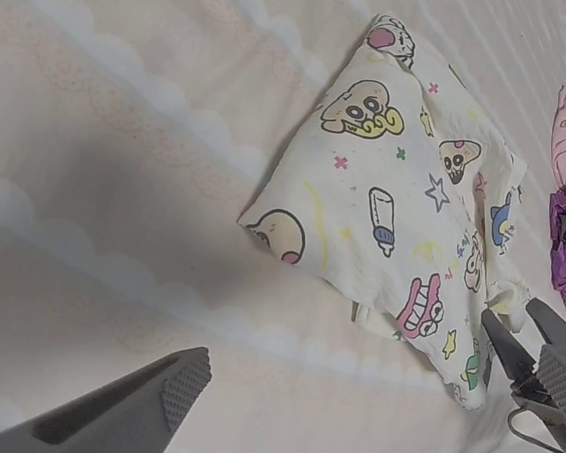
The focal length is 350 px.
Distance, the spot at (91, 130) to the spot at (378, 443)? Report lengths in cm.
My estimate is 28.0 cm.
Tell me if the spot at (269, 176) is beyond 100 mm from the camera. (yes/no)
yes
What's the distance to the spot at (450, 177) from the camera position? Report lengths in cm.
About 24.6 cm.
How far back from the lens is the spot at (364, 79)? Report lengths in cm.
The camera is 18.8 cm from the spot at (364, 79).
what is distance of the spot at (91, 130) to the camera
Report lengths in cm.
The depth is 14.1 cm.
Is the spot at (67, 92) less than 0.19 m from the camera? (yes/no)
yes
